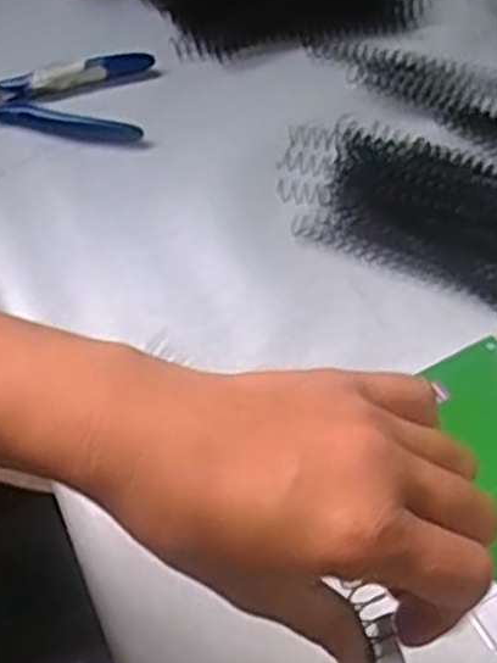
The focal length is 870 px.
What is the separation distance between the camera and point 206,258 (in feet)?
1.553

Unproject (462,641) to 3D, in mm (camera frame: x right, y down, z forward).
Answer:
(90, 130, 359)

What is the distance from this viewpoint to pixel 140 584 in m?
0.365

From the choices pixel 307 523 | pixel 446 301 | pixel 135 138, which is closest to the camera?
pixel 307 523

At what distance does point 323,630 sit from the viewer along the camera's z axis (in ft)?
0.909

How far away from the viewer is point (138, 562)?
0.369 meters

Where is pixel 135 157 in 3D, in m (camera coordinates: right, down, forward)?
(-0.066, -0.103, 0.518)

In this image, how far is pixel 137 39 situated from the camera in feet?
1.841

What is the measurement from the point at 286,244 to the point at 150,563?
192 millimetres

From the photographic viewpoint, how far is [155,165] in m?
0.514

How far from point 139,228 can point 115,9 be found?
18.8 cm

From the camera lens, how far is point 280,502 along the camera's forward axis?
240 millimetres

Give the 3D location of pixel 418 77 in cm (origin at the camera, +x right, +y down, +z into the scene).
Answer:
(10.7, -16.0, 54.6)

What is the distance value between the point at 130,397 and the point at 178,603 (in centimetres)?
14.1

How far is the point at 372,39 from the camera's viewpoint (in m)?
0.572

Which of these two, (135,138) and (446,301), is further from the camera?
(135,138)

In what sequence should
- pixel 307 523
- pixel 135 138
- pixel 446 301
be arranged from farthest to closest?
pixel 135 138 > pixel 446 301 > pixel 307 523

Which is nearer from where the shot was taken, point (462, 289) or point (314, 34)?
point (462, 289)

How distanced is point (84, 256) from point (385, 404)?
9.59 inches

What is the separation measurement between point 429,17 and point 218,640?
427mm

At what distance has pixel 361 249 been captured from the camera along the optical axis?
47.1 centimetres

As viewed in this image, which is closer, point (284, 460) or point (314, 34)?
point (284, 460)

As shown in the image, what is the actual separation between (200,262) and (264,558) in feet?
0.830
